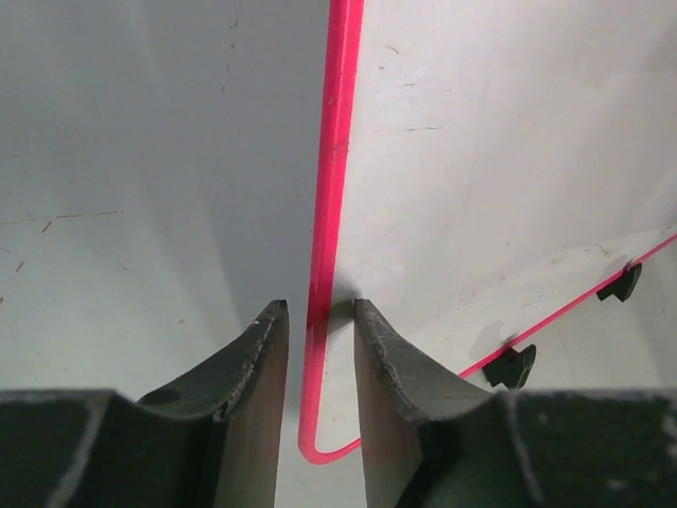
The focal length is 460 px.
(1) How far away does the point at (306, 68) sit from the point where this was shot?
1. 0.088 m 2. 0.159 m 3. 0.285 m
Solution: 3. 0.285 m
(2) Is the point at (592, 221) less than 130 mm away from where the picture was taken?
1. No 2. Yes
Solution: 1. No
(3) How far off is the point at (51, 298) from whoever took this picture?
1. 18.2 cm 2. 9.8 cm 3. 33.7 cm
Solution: 1. 18.2 cm
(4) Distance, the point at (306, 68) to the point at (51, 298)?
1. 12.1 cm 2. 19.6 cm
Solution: 2. 19.6 cm
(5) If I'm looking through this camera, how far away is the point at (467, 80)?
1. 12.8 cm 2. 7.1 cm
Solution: 1. 12.8 cm
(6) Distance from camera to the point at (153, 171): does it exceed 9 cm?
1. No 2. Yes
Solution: 2. Yes
